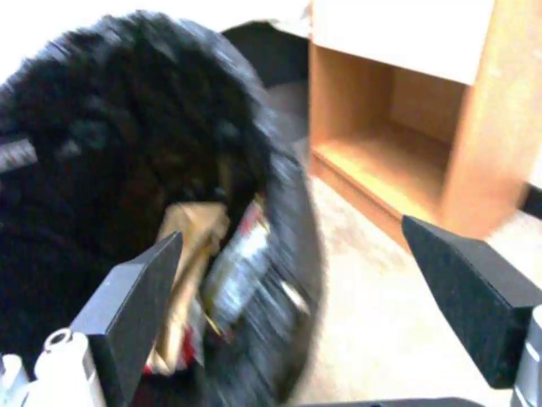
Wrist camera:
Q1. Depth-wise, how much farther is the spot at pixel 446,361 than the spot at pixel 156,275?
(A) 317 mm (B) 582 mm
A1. (A) 317 mm

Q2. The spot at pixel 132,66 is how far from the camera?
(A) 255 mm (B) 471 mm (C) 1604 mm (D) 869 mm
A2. (A) 255 mm

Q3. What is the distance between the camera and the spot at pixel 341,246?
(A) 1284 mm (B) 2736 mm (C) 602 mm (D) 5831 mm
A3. (C) 602 mm

